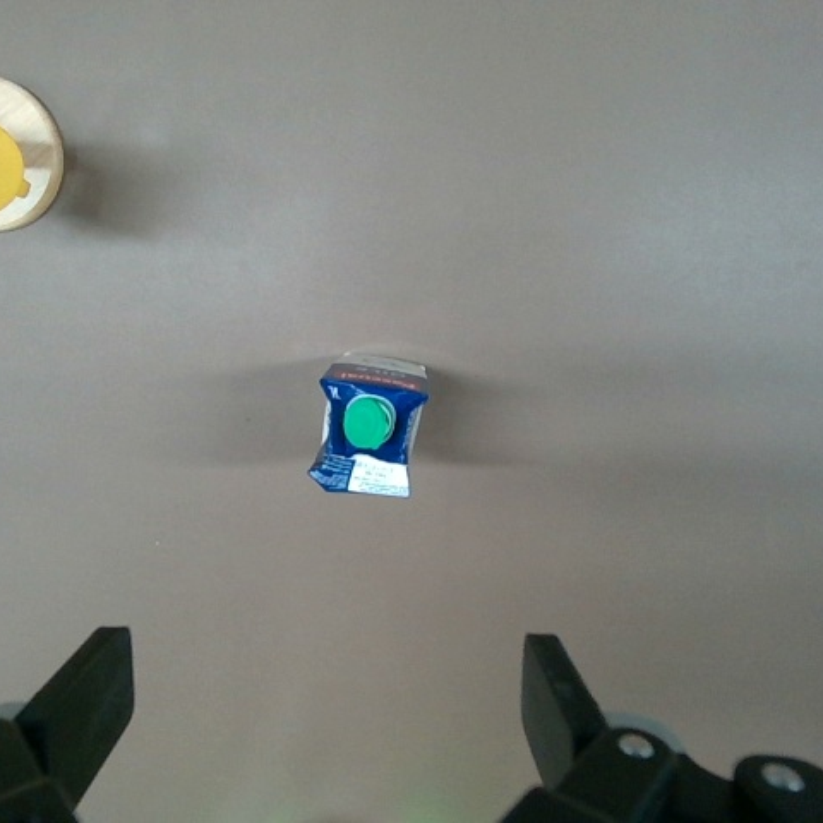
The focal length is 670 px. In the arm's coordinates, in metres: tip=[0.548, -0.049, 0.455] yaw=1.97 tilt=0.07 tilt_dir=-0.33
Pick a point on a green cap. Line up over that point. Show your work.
Green cap: pixel (371, 415)
Where the gripper would land: (374, 459)
Error right in the image ~ -0.001 m
Error up in the image ~ 0.029 m
Image right, in the arm's axes = (cos(yaw), sin(yaw)) = (cos(1.97), sin(1.97)) = (-0.389, 0.921)
Image up, in the arm's axes = (-sin(yaw), cos(yaw)) = (-0.921, -0.389)
Move = error right * image right + error up * image up = -0.001 * (-0.389, 0.921) + 0.029 * (-0.921, -0.389) = (-0.026, -0.012) m
Goal = tip + move = (0.548, -0.049) + (-0.026, -0.012) = (0.522, -0.061) m
Length of the move = sqrt((-0.026)**2 + (-0.012)**2) = 0.029 m
Lined up to begin with (within 0.02 m)? 0.029 >= 0.02, so no
